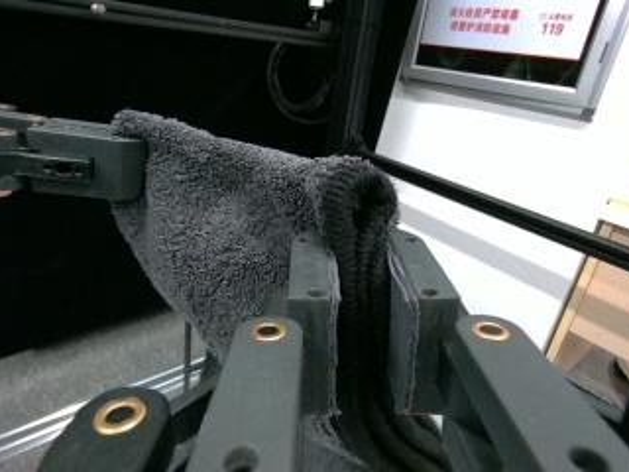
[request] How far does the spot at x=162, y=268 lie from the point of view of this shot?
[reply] 0.172 m
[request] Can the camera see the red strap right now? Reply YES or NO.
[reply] NO
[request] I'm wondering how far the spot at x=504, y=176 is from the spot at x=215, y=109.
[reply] 0.874 m
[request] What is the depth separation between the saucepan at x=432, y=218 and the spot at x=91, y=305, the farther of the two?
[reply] I can't tell, because I don't see any saucepan.
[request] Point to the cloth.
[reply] x=219, y=236
